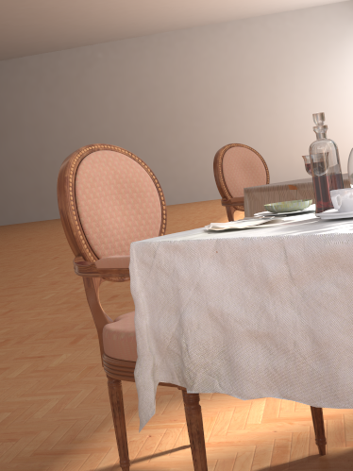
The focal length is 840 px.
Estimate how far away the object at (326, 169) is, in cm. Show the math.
Edges: (316, 113), (331, 209)
Real span ≈ 20.9 cm
Apparent span = √((331 - 316)² + (209 - 113)²) = 97 px
Depth = focal length × real span / apparent span = 840 × 20.9 / 97 = 181.0 cm
